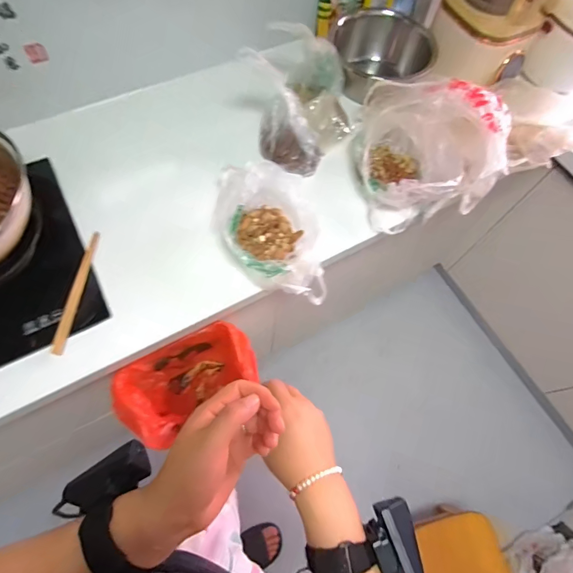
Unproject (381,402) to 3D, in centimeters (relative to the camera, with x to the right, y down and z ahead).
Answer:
(51.5, 62.7, 199.7)

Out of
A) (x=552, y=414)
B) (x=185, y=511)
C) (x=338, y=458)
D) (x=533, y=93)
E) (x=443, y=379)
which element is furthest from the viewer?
(x=338, y=458)

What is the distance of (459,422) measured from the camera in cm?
177.6

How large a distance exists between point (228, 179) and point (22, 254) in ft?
1.276

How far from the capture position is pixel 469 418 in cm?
174.6

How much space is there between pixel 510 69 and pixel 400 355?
1397mm

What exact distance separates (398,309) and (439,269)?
354 millimetres

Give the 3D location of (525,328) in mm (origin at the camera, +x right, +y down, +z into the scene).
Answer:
(1006, 178, 1554)

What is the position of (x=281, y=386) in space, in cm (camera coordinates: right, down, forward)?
(-0.5, 11.9, 44.1)

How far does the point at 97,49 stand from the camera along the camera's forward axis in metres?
0.821

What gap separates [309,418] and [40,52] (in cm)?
87.7

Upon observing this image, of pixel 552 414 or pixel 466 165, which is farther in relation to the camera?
pixel 552 414

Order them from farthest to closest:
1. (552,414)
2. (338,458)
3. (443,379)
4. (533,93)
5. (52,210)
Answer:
(338,458), (443,379), (552,414), (533,93), (52,210)

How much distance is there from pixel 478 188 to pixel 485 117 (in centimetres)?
13.7

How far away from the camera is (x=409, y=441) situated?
189.1cm

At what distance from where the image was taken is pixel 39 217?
2.172ft

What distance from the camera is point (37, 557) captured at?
11.56 inches

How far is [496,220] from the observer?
137.4cm

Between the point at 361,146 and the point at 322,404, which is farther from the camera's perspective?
the point at 322,404

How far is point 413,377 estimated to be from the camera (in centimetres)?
192.9

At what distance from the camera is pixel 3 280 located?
0.652 metres

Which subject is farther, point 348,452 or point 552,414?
point 348,452

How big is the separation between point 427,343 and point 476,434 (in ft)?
1.514
